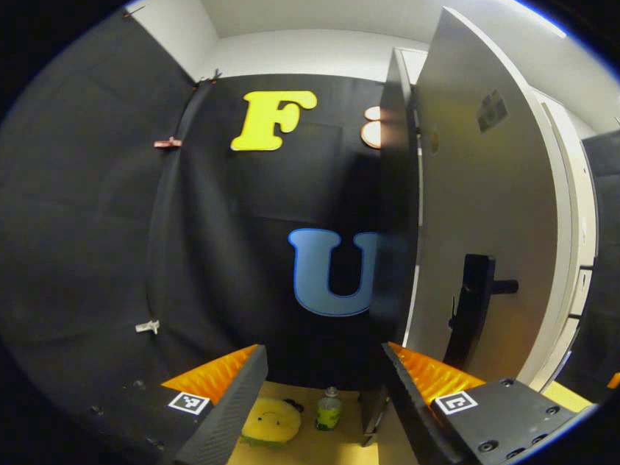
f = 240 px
Estimate the distance between the camera and the point at (235, 76). No need to be exact.

The depth is 792 millimeters.

depth from camera for the point at (348, 225)
No need to be exact.

The camera is 711 millimeters from the point at (348, 225).

the depth at the point at (340, 178)? No need to be exact.

Roughly 726 millimeters.

Compute the depth of the point at (324, 102) in camera coordinates. No need to be exact.

Roughly 756 millimeters from the viewpoint.

